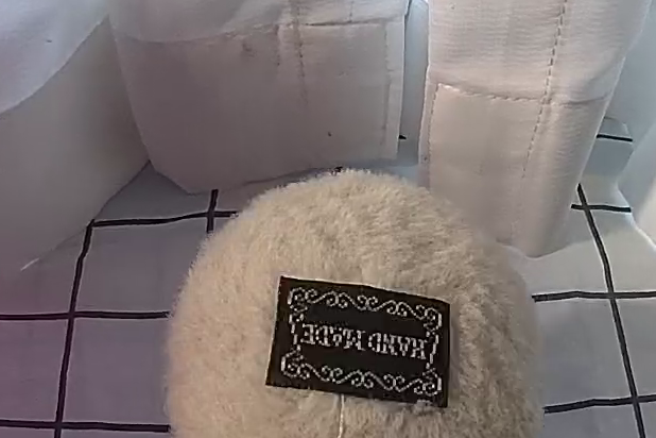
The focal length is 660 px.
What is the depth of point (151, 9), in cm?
17.9
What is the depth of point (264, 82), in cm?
20.6
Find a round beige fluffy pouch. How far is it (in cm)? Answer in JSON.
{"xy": [351, 401], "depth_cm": 8.3}
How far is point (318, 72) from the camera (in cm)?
20.5
